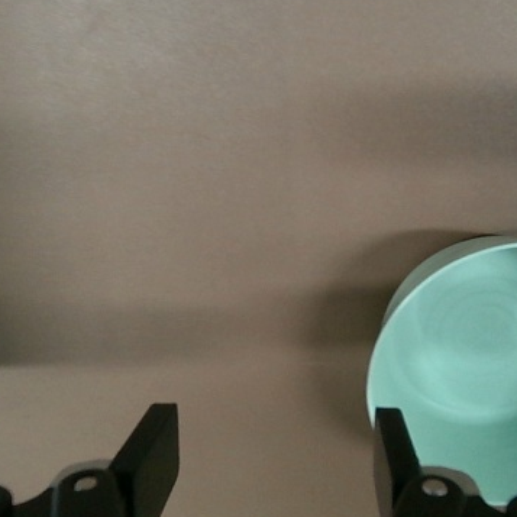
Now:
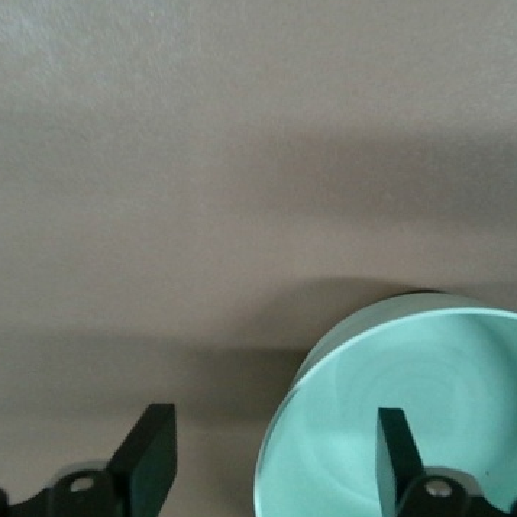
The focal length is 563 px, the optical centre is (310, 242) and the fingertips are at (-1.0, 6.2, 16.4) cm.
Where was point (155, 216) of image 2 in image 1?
[265, 193]
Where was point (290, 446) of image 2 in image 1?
[386, 373]
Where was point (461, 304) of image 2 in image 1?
[513, 239]
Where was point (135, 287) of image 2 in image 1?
[252, 252]
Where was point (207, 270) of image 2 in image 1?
[309, 232]
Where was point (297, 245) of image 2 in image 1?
[379, 204]
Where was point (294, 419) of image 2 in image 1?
[386, 350]
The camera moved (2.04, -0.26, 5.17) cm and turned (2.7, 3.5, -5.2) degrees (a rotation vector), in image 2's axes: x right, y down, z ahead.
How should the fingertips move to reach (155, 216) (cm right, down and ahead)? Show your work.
Match in image 1: (265, 193)
Lens distortion: small
Corrected for the turn = (265, 193) rotated by (-2.7, -3.5, 5.2) degrees = (234, 214)
Shift in x = 234 - 155 = 79 px
Pixels from centre = 234 - 310 = -76 px
Depth = (focal length × move right - pixels from centre × move ahead) / shift = (563 × 2.04 - (-76) × 5.17) / 79 = (1148.52 - (-392.92)) / 79 = 1541.44 / 79 = 19.5 cm
Right of the camera = (x - centre x) × depth / focal length = (155 - 310) × 19.5 / 563 = -5.4 cm
Down from the camera = (y - centre y) × depth / focal length = (216 - 242) × 19.5 / 563 = -0.9 cm
From the fingertips = (right, down, depth) - fingertips = (-5.4, -0.9, 19.5) - (-1.0, 6.2, 16.4) = (-4.4, -7.1, 3.1) cm
If I closed now, would that point be between the fingertips? no
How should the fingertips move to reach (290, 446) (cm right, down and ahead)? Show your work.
Match in image 1: (386, 373)
Lens distortion: small
Corrected for the turn = (386, 373) rotated by (-2.7, -3.5, 5.2) degrees = (339, 405)
Shift in x = 339 - 290 = 49 px
Pixels from centre = 339 - 310 = 29 px
Depth = (focal length × move right - pixels from centre × move ahead) / shift = (563 × 2.04 - 29 × 5.17) / 49 = (1148.52 - 149.93) / 49 = 998.59 / 49 = 20.4 cm
Right of the camera = (x - centre x) × depth / focal length = (290 - 310) × 20.4 / 563 = -0.7 cm
Down from the camera = (y - centre y) × depth / focal length = (446 - 242) × 20.4 / 563 = 7.4 cm
From the fingertips = (right, down, depth) - fingertips = (-0.7, 7.4, 20.4) - (-1.0, 6.2, 16.4) = (0.3, 1.2, 4.0) cm
If I closed now, would that point be between the fingertips? no
